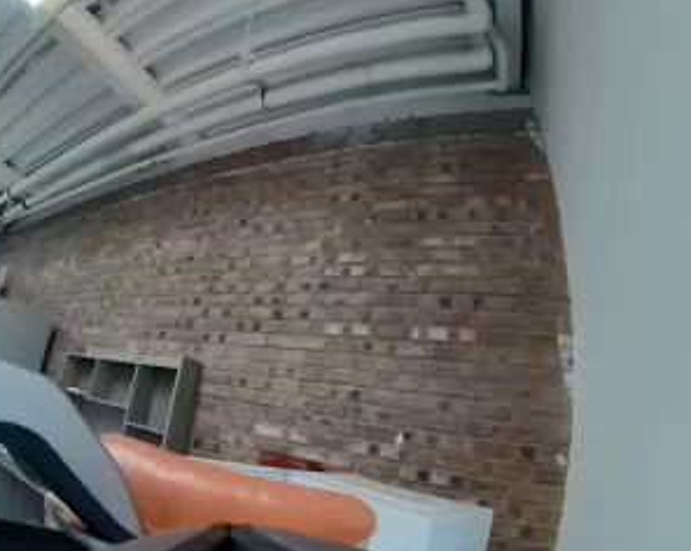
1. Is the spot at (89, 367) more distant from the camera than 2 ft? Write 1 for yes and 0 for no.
1
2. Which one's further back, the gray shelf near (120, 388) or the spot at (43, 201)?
The spot at (43, 201).
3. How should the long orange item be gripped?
Gently but firmly around its middle.
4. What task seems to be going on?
The gripper seems to be holding or moving an orange, carrot-like object.
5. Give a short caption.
Tilted wrist-camera view of a room with exposed ceiling pipes
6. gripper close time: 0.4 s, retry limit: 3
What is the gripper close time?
The gripper close time is 0.4 s.
